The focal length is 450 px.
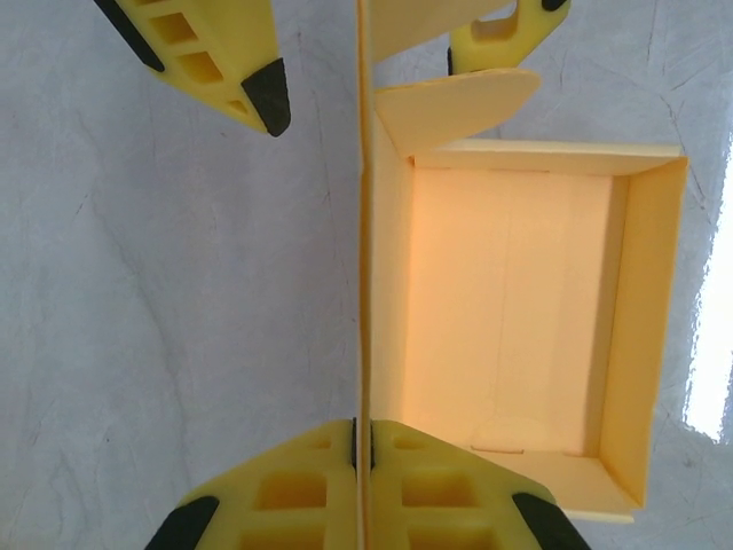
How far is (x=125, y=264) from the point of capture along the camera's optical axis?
315 mm

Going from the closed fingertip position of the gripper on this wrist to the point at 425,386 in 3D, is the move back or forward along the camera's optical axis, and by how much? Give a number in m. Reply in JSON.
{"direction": "forward", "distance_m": 0.144}

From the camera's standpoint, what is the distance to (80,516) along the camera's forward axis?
34.6 centimetres

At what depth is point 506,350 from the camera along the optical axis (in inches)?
8.99

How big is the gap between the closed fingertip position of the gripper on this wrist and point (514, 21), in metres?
0.100

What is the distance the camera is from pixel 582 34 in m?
0.221

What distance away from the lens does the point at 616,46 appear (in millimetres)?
217

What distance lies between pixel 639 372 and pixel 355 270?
0.151m

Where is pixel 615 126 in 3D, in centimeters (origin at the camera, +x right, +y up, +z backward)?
(12.6, 7.4, -22.0)

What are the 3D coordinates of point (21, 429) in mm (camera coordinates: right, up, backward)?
(-273, -123, -358)

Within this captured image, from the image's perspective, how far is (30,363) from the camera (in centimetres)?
35.0

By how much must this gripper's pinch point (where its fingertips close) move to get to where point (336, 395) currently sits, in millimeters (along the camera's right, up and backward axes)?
(-15, -38, -183)

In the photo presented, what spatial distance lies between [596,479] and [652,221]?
0.120m

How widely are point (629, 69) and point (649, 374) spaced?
14.5cm

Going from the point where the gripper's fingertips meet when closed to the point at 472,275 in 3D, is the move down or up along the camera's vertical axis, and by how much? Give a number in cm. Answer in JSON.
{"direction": "up", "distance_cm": 3.6}

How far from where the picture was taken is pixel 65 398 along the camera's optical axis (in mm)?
341

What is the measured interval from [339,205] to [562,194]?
0.396 ft

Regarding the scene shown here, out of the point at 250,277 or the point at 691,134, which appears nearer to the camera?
the point at 691,134

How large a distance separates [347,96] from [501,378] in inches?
7.00

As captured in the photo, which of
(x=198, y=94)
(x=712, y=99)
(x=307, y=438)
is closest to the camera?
(x=307, y=438)

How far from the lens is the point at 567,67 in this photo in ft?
0.736

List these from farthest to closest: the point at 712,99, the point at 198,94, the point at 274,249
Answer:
the point at 274,249, the point at 712,99, the point at 198,94

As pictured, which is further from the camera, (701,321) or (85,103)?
(85,103)

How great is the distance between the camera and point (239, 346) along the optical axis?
293 mm

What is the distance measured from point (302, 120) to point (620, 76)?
0.169 metres

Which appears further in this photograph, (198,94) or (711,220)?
(711,220)

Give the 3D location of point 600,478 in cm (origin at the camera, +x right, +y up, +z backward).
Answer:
(11.3, -9.4, -20.8)
